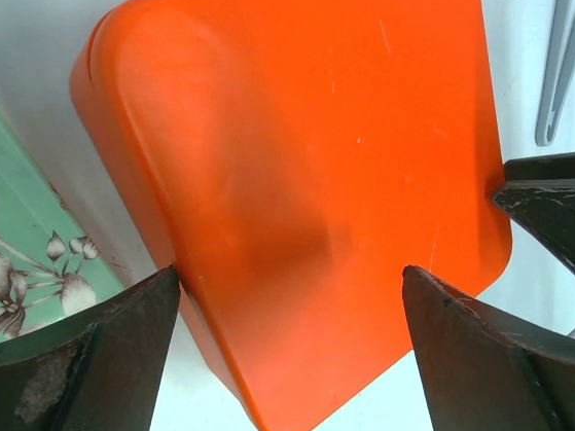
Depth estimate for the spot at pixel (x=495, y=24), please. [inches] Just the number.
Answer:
12.8
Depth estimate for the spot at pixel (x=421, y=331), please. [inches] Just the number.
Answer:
4.9
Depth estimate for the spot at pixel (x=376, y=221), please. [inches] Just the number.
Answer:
7.1
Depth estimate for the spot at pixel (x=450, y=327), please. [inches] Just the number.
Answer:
4.0
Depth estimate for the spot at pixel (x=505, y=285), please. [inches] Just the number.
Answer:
15.0
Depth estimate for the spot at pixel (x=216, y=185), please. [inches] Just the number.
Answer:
5.4
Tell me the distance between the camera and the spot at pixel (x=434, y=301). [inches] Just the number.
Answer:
4.4
